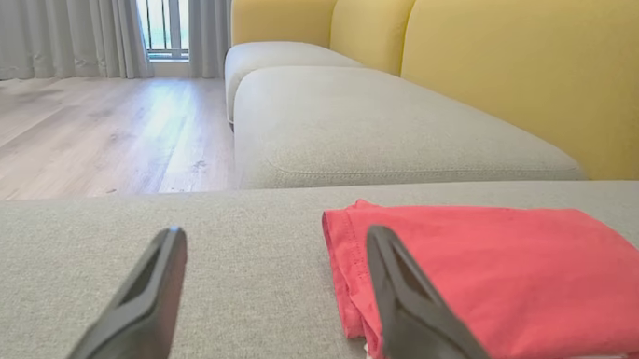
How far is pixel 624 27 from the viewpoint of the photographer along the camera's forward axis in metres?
0.773

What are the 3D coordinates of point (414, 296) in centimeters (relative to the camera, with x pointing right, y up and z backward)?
(1.7, -2.1, -8.3)

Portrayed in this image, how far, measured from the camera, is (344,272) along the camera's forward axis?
0.289m

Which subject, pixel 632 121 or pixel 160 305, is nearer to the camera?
pixel 160 305

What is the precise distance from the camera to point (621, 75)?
773 mm

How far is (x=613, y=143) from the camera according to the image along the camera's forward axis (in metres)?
0.786

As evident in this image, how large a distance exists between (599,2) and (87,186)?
1399 mm

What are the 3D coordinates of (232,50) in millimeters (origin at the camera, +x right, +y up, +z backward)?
(-474, 700, -2479)

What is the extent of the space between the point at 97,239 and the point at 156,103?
8.216 ft

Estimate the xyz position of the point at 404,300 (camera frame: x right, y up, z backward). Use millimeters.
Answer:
(15, -22, -82)

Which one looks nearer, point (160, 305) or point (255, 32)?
point (160, 305)

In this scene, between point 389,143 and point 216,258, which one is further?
point 389,143

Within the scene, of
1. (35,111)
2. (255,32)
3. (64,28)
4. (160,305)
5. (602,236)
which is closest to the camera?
(160,305)

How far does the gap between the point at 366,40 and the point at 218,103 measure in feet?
3.341

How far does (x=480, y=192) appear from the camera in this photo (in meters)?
0.501

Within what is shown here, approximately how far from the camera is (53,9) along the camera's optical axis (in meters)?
3.274

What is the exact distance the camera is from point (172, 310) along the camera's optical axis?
0.084 meters

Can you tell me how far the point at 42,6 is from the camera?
3265 millimetres

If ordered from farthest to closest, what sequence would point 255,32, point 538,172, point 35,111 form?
point 255,32
point 35,111
point 538,172

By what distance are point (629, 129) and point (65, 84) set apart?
341.5 centimetres

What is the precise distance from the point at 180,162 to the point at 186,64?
2.210 m

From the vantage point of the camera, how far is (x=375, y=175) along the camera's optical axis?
2.232 ft

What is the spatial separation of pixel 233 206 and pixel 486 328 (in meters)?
0.258
